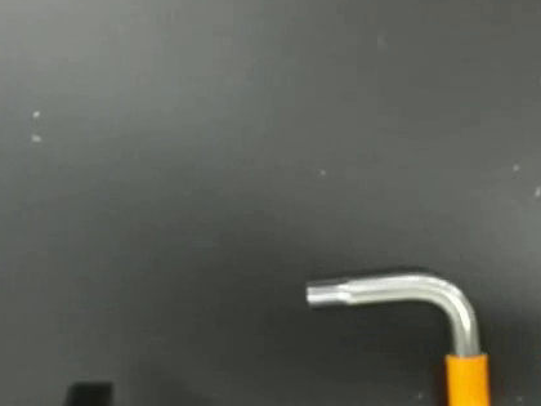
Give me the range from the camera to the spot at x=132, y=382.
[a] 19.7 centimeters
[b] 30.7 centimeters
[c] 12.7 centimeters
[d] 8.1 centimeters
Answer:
[a]
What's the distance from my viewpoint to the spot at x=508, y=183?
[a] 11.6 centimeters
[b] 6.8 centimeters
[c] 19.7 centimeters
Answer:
[c]
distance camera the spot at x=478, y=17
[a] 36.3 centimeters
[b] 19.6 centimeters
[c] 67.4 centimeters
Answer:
[b]
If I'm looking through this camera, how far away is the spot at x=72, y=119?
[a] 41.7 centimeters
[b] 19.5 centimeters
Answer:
[b]
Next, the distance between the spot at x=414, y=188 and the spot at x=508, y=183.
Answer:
1.9 centimeters
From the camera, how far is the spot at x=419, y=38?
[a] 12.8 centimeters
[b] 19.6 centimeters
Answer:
[b]
